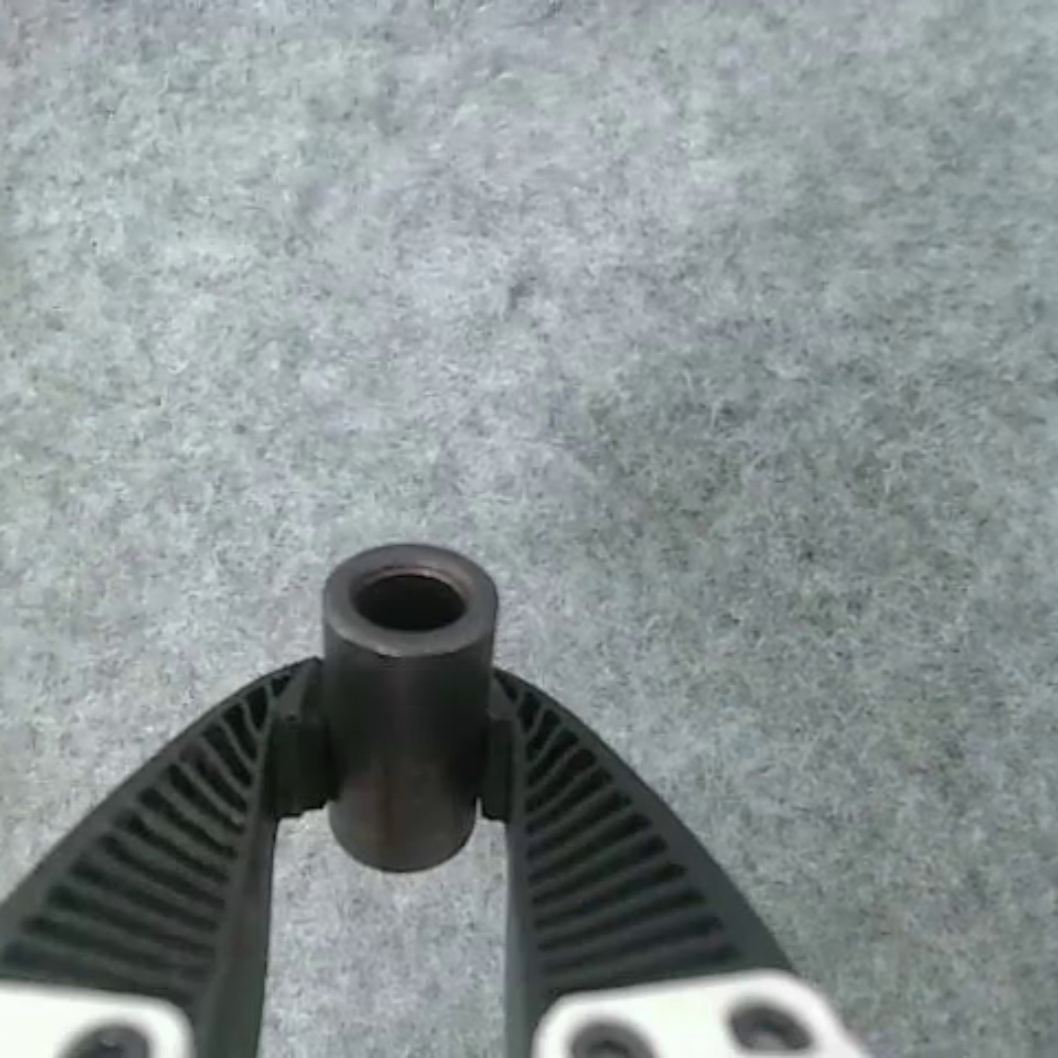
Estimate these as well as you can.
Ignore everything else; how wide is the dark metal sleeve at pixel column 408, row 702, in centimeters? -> around 2.0 cm
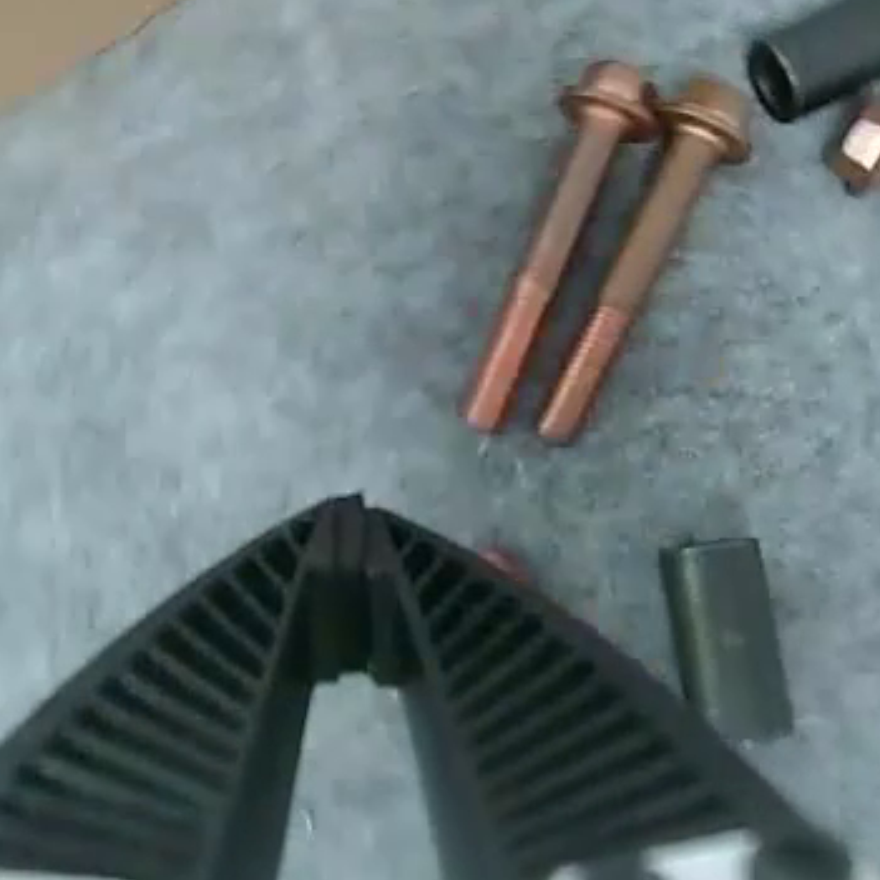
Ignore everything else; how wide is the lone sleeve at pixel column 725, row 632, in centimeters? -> around 1.8 cm
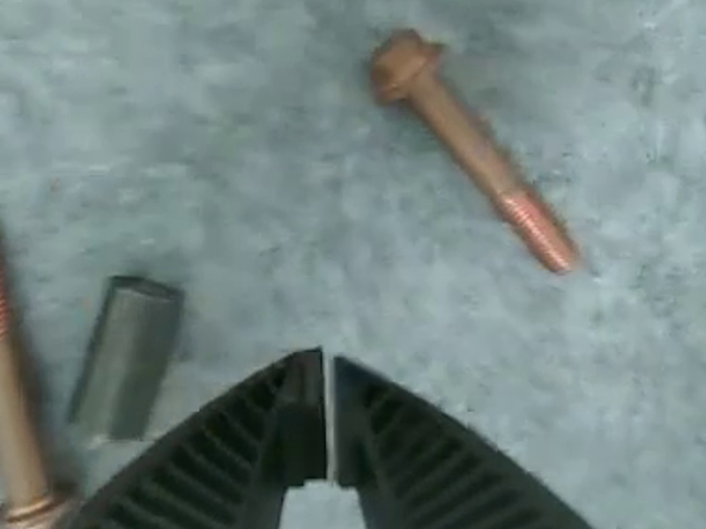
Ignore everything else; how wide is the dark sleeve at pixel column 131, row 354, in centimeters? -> around 1.8 cm
